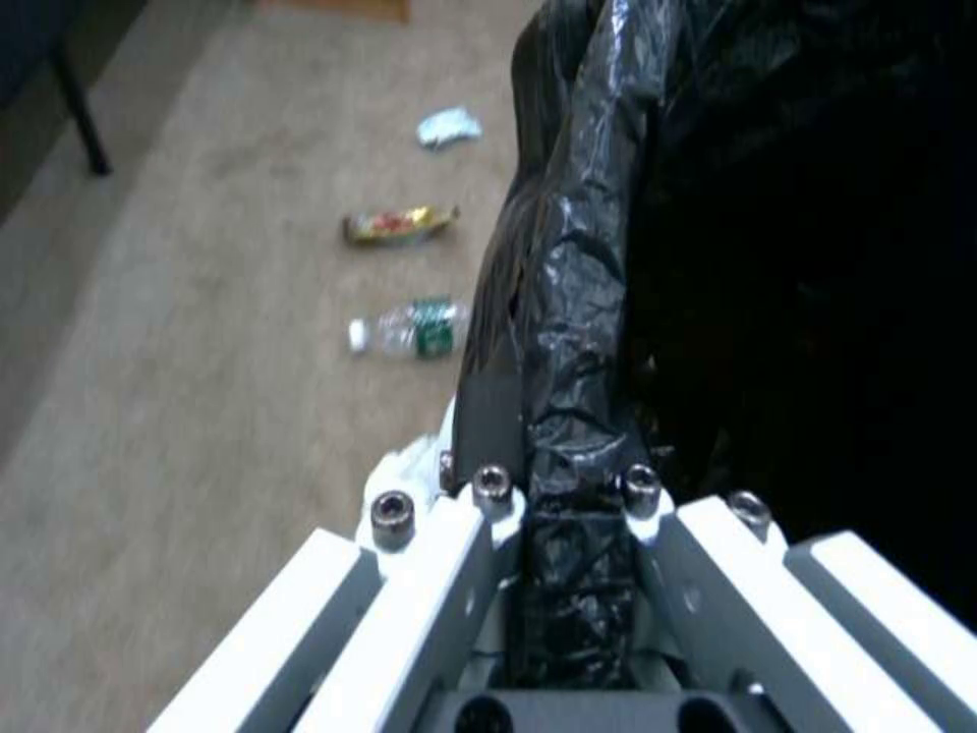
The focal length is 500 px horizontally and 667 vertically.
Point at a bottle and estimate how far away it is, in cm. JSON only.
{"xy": [425, 329], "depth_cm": 69.8}
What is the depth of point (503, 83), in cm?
121.5
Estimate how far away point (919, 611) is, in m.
0.068
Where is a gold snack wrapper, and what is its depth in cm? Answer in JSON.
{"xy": [418, 222], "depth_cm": 85.8}
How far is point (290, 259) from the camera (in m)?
0.792
